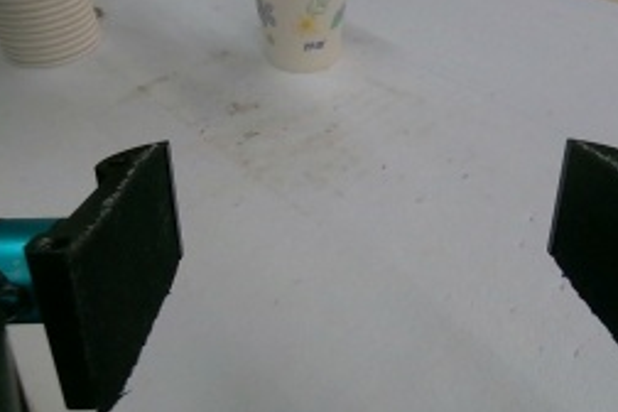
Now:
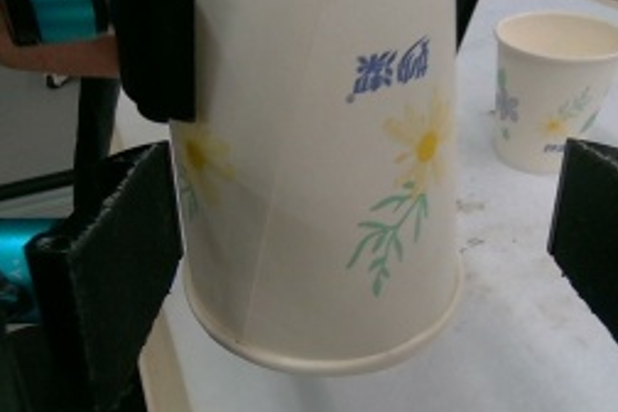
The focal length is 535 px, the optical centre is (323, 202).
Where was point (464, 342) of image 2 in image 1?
[243, 213]
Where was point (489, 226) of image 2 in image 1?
[263, 120]
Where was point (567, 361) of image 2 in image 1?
[327, 210]
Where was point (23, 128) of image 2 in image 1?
out of view
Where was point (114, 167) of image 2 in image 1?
on the gripper
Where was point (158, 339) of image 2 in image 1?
out of view
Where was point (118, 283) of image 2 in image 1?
on the gripper
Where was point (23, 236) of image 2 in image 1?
on the gripper
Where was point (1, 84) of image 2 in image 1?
out of view
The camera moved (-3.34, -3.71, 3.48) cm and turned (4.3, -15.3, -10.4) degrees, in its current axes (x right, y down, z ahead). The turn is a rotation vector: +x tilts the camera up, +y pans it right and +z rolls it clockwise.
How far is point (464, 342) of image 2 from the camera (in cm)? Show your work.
Match in image 1: (243, 213)
Lens distortion: small
Corrected for the turn = (243, 213) rotated by (-4.3, 15.3, 10.4) degrees = (382, 252)
Disparity in y = 252 - 342 = -90 px
Pixels from centre = 252 - 202 = 50 px
Depth = (focal length * move down - pixels from centre * move ahead) / disparity = (535 * (-3.71) - 50 * 3.48) / (-90) = (-1984.85 - 174) / (-90) = -2158.85 / (-90) = 24.0 cm
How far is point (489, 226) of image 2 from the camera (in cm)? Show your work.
Match in image 1: (263, 120)
Lens distortion: small
Corrected for the turn = (263, 120) rotated by (-4.3, 15.3, 10.4) degrees = (418, 164)
Disparity in x = 418 - 489 = -71 px
Pixels from centre = 418 - 323 = 95 px
Depth = (focal length * move right - pixels from centre * move ahead) / disparity = (535 * (-3.34) - 95 * 3.48) / (-71) = (-1786.9 - 330.6) / (-71) = -2117.5 / (-71) = 29.8 cm
